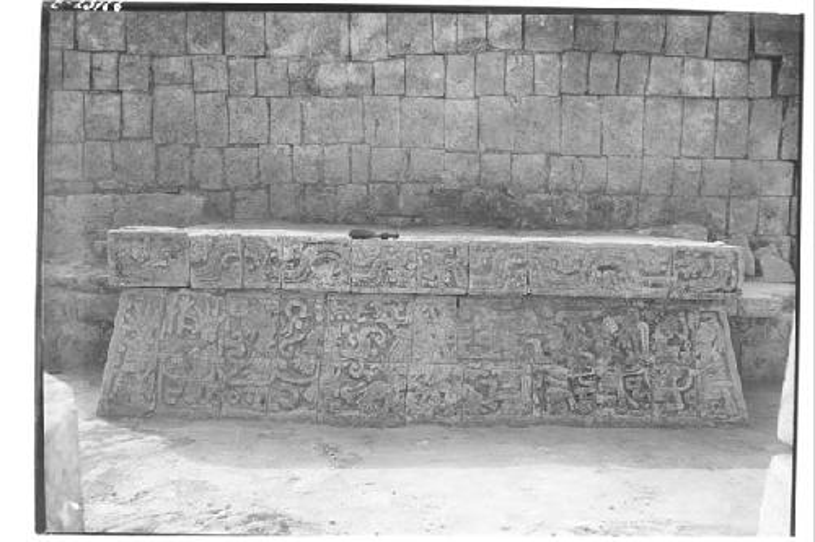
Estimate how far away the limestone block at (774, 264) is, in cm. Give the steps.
Opposite edges: (755, 251), (794, 282)
Physical span ≈ 35.9 cm
Apparent span = sqrt((794 - 755)^2 + (282 - 251)^2) = 50 px
Focal length ≈ 820 px
Distance from the camera = focal length * physical span / apparent span = 820 * 35.9 / 50 = 588.8 cm
